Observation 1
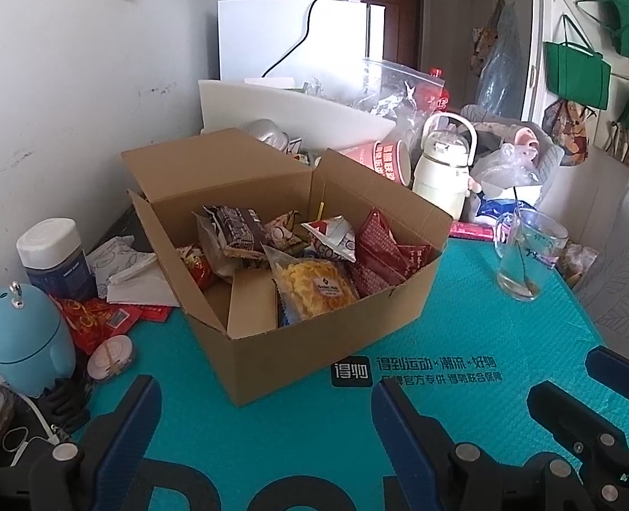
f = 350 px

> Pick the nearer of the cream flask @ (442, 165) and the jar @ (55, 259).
the jar
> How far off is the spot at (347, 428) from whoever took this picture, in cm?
26.6 centimetres
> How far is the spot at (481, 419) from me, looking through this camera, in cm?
27.7 centimetres
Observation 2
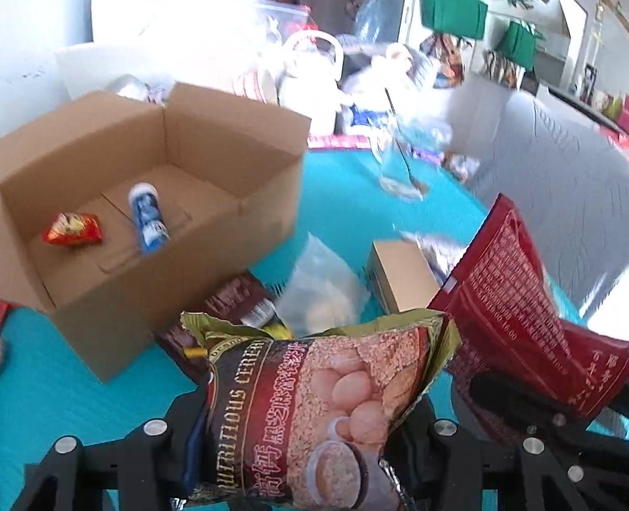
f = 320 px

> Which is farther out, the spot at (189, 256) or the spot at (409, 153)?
the spot at (409, 153)
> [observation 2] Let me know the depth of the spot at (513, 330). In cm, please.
11.4 centimetres
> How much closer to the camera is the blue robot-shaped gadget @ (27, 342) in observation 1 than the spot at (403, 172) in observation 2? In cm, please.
18.4 centimetres
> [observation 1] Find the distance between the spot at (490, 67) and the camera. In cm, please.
184.4 centimetres
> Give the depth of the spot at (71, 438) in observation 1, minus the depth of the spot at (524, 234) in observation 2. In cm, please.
9.7 centimetres
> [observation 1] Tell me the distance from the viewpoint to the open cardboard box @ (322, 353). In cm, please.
29.5 centimetres
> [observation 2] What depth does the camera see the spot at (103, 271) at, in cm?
24.9 centimetres
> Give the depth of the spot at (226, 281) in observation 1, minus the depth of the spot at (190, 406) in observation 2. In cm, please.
31.8 centimetres
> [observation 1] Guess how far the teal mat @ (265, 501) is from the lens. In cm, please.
20.5 centimetres
